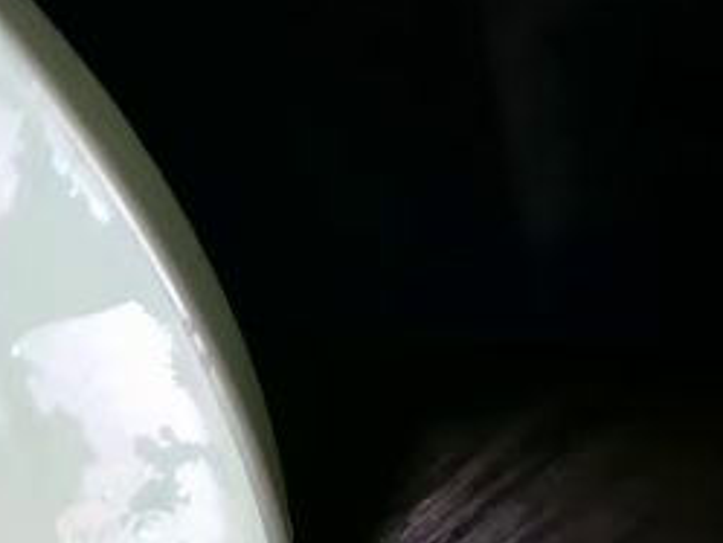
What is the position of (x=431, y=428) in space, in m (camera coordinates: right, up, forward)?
(0.008, -0.020, 0.117)

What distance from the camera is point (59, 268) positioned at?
0.109m

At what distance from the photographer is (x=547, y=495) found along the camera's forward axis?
4.60 inches

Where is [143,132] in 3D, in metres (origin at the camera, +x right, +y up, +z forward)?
(-0.027, 0.017, 0.114)

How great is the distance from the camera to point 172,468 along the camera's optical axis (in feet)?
0.369

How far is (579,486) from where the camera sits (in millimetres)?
116

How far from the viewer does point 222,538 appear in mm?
113

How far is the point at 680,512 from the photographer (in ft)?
0.374

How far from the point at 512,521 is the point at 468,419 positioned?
15 mm

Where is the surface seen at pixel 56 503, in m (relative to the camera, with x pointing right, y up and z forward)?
(-0.040, -0.031, 0.119)

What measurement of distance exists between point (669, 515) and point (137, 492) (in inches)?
2.54

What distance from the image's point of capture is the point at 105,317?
0.109m

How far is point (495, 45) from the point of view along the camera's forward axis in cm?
10.3

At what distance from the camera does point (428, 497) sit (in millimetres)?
120
